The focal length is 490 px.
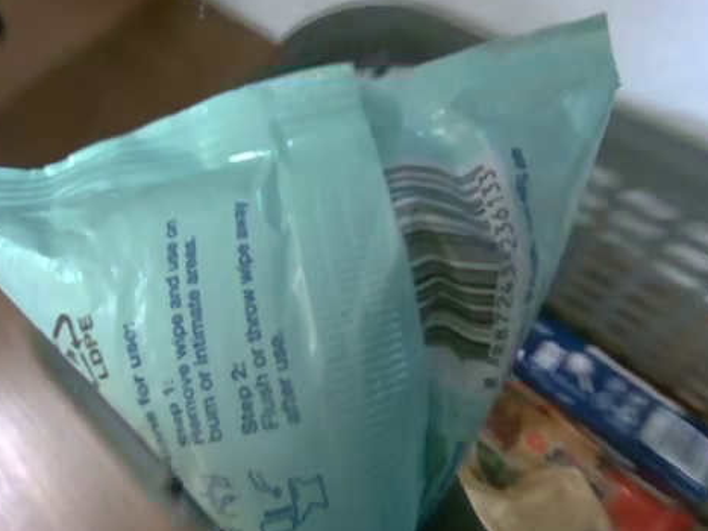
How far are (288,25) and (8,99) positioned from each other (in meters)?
0.47

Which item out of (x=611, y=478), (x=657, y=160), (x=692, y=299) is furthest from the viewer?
(x=611, y=478)

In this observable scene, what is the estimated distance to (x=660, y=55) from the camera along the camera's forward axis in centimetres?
33.6

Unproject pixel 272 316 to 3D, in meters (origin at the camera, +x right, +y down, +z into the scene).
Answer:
(-0.010, 0.006, 0.059)

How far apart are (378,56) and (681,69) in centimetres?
21.0

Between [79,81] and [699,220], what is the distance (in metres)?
0.84

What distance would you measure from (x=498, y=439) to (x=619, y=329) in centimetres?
13.0

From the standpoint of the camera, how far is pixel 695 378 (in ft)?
1.17

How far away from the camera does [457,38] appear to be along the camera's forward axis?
0.31 meters

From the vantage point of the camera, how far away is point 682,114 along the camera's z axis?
35.3 cm

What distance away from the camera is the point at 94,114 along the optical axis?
0.73m

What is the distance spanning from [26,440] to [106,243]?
1.927 ft

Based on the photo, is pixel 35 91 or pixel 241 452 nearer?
pixel 241 452

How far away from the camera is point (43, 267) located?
0.06 meters

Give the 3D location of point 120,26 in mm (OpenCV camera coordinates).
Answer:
(-391, -400, 822)

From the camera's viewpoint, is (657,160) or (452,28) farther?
(452,28)

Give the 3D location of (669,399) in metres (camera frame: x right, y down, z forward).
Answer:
(0.233, 0.099, 0.357)

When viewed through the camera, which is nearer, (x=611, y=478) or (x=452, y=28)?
(x=452, y=28)

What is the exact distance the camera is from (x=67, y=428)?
51.9 centimetres

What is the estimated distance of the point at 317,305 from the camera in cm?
6.1

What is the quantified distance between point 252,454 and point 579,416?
1.252 ft

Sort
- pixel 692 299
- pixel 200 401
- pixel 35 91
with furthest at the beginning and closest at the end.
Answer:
pixel 35 91, pixel 692 299, pixel 200 401

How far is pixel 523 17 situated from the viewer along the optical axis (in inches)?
15.88
